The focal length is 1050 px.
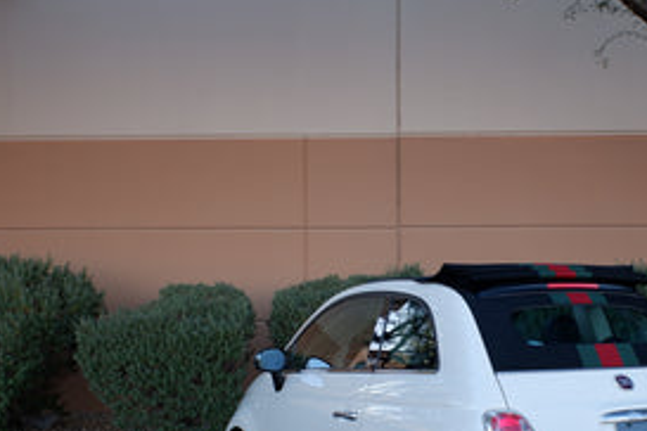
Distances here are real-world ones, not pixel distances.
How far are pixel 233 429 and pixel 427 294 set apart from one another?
2146 millimetres

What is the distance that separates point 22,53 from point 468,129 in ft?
16.4

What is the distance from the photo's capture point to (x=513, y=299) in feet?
15.8

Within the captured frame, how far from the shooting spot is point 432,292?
5097 millimetres

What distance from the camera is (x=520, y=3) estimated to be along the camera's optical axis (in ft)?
38.0

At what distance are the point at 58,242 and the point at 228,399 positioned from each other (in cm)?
405

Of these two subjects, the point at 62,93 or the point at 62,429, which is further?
the point at 62,93

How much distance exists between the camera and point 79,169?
1220cm

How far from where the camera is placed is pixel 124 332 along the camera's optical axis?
8965mm

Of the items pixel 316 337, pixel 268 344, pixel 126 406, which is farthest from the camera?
pixel 268 344

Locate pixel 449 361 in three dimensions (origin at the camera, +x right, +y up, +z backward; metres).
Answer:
(0.56, -0.65, -4.69)

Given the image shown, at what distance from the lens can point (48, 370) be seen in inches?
391

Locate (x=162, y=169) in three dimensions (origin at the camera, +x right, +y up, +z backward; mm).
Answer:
(-1736, 487, -12021)

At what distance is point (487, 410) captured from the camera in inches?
172

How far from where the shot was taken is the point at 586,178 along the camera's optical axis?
36.8 ft

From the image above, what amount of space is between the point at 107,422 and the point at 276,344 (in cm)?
198

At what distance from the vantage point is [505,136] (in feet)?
37.5

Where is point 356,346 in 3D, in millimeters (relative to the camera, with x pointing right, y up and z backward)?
(175, -698, -5595)

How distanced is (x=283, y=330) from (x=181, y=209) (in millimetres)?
2840

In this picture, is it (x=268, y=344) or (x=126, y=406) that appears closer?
(x=126, y=406)

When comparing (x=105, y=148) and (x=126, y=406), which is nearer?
(x=126, y=406)

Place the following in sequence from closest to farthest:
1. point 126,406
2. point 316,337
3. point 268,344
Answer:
point 316,337, point 126,406, point 268,344

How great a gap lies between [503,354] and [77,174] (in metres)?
8.44
